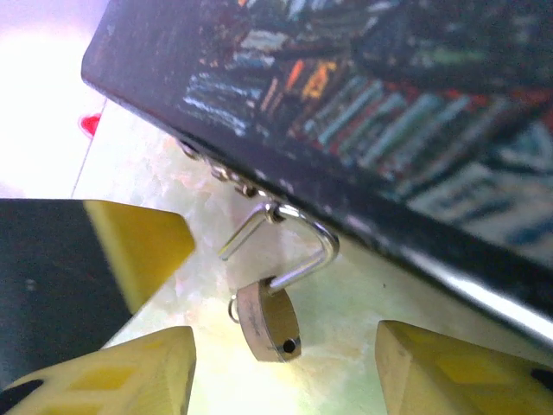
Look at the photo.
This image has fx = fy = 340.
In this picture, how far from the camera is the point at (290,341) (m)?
0.127
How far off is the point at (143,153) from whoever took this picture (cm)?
29.7
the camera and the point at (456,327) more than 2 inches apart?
Yes
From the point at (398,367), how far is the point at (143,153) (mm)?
278
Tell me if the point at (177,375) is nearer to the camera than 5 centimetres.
No
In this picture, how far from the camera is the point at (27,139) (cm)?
44.1
